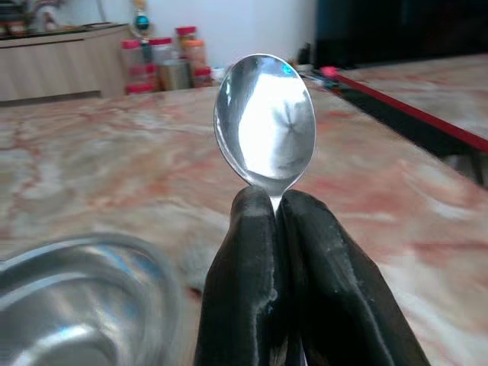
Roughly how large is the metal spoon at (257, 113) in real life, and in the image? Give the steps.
True span ≈ 4.6 cm
Endpoints: (222, 80), (309, 161)
Span in pixels = √((309 - 222)² + (161 - 80)²) = 119 px
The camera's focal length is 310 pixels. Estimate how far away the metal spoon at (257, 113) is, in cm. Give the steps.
Distance from the camera = focal length · true span / span in pixels = 310 · 4.6 / 119 = 12.0 cm
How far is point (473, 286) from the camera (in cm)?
22.3
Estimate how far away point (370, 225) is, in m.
0.29
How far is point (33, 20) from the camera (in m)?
0.98
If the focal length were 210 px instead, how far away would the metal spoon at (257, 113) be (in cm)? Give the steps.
Distance from the camera = focal length · true span / span in pixels = 210 · 4.6 / 119 = 8.1 cm
